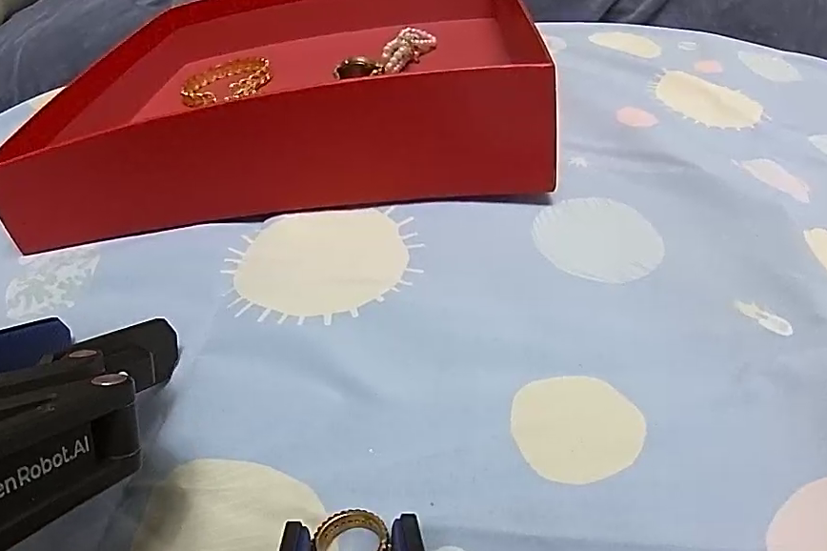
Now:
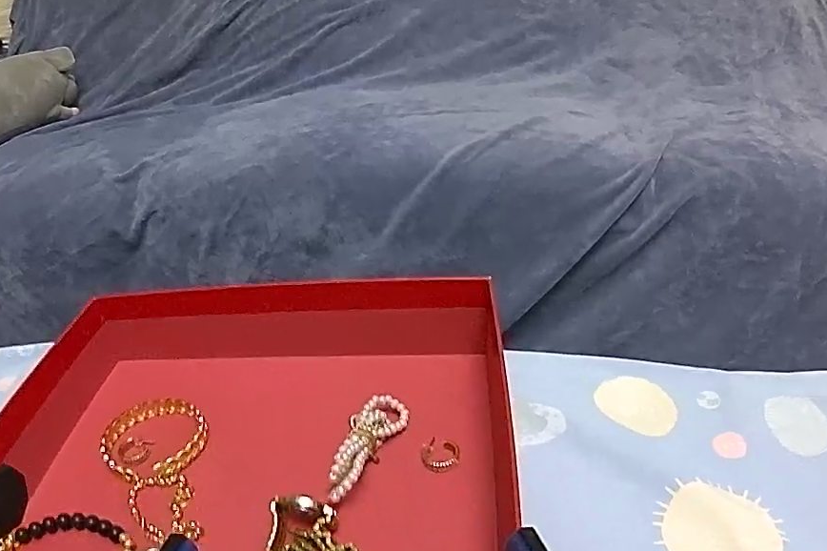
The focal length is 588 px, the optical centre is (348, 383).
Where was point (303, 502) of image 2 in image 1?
[360, 60]
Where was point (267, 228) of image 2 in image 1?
hidden
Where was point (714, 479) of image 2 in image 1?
[696, 75]
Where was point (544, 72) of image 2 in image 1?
out of view
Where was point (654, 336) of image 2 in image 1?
hidden
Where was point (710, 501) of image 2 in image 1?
[694, 82]
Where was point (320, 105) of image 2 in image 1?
out of view
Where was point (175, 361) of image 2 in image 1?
[236, 52]
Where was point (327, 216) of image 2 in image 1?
hidden
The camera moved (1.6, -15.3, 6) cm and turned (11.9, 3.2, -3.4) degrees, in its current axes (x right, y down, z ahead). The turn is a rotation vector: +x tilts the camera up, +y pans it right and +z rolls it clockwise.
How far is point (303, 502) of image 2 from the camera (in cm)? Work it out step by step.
Same point in image 1: (360, 60)
Lens distortion: too large to triangulate
Depth: about 23.4 cm
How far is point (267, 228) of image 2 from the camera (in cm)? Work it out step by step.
Same point in image 1: hidden, so can't triangulate
Depth: about 74.9 cm
